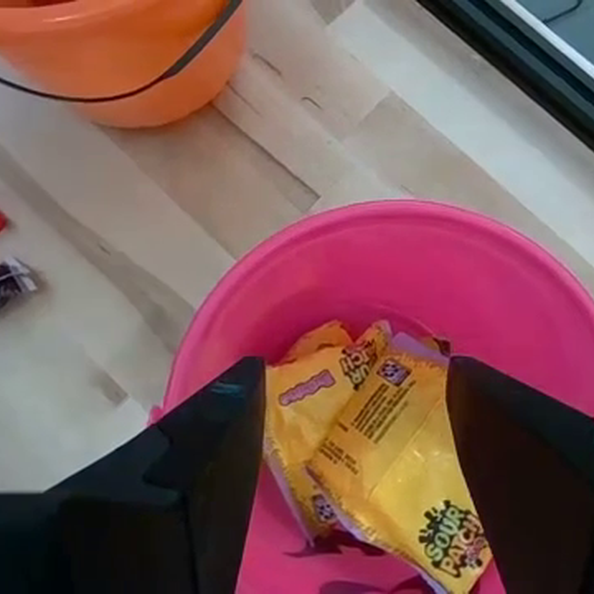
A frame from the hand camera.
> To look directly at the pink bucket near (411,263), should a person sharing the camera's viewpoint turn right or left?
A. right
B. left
A. right
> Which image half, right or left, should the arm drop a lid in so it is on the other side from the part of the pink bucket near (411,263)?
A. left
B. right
A. left
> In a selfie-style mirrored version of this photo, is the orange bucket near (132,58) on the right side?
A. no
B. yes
B. yes
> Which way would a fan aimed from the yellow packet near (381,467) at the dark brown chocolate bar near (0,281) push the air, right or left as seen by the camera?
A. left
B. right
A. left
